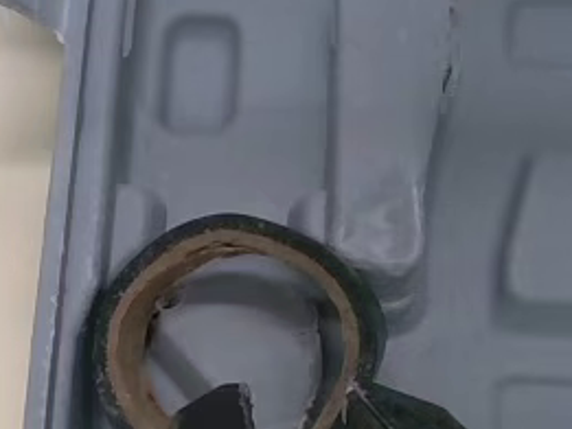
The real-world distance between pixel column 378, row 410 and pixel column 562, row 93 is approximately 0.09 m.
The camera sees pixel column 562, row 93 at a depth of 0.16 m.
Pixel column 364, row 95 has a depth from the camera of 0.14 m.
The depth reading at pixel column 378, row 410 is 0.09 m.
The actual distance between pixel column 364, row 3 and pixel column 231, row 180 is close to 0.04 m.
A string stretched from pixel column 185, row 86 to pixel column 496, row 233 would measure 0.06 m.
